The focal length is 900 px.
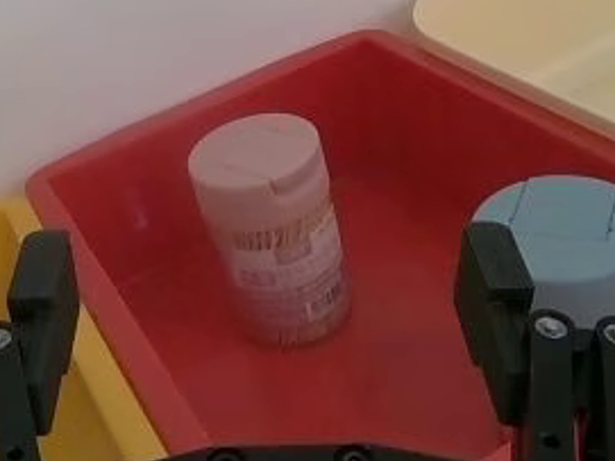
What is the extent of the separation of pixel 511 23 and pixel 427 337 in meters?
0.185

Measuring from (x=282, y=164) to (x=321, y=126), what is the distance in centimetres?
10.7

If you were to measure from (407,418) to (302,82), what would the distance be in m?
0.161

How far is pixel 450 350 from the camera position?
338 millimetres

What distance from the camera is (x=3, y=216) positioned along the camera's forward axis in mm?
348

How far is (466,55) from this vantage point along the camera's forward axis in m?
0.364

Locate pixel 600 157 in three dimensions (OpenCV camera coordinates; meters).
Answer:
(0.095, -0.024, 0.298)

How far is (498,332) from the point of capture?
15.7cm

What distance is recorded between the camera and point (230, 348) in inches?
13.94

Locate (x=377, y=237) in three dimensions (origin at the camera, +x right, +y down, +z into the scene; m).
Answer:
(0.030, 0.002, 0.396)

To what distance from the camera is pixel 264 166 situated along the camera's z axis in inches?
12.34

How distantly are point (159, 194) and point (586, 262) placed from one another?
0.655ft

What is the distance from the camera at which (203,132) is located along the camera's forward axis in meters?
0.386

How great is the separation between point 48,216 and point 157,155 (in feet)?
0.195

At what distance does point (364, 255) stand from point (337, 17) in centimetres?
12.5

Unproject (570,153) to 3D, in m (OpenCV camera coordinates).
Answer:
(0.089, -0.027, 0.311)

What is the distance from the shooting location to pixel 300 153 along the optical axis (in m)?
0.315

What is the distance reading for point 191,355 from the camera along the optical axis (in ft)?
1.162
